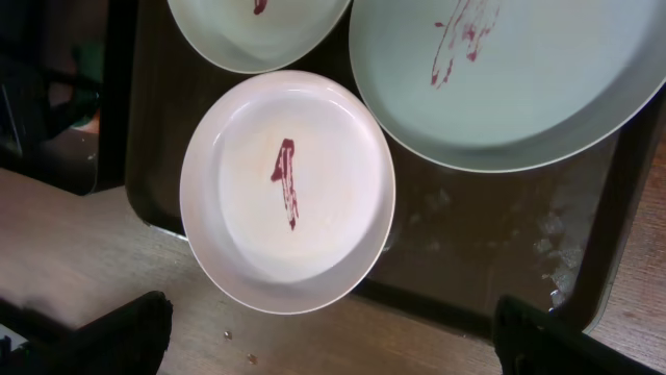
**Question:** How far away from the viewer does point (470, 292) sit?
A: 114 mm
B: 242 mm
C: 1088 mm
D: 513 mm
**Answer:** B

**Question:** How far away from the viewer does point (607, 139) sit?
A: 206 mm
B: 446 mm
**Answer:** A

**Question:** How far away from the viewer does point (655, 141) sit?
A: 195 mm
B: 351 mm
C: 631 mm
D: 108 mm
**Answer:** A

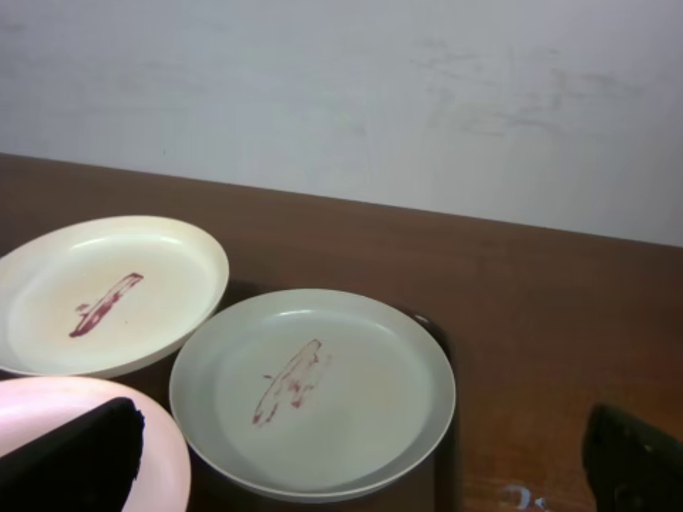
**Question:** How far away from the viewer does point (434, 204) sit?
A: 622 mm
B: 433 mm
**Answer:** A

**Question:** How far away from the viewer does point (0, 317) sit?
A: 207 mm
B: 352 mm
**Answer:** B

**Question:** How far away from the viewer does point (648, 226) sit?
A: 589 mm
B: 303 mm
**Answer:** A

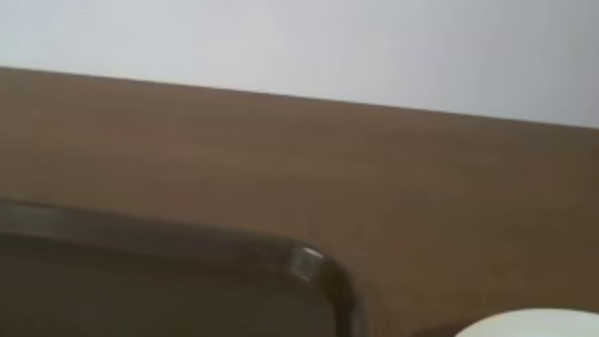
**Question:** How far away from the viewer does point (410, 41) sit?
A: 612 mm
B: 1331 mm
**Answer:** A

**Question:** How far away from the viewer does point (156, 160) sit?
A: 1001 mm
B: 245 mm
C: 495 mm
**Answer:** C

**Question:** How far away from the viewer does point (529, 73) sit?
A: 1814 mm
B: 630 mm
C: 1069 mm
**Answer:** B

